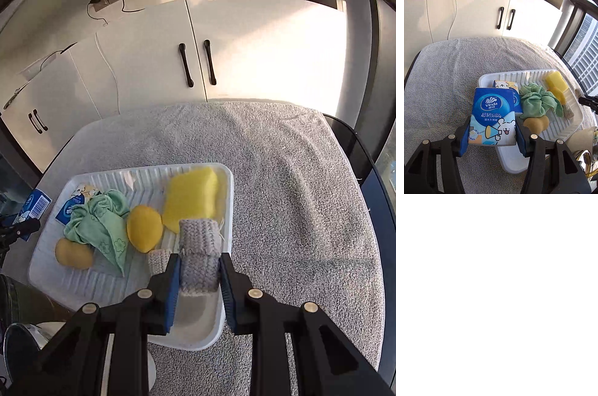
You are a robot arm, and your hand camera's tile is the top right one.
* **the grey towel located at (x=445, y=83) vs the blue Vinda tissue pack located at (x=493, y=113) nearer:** the blue Vinda tissue pack
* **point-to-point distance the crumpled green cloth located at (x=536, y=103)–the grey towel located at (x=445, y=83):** 0.203 meters
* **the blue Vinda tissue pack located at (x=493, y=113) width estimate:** 0.049 meters
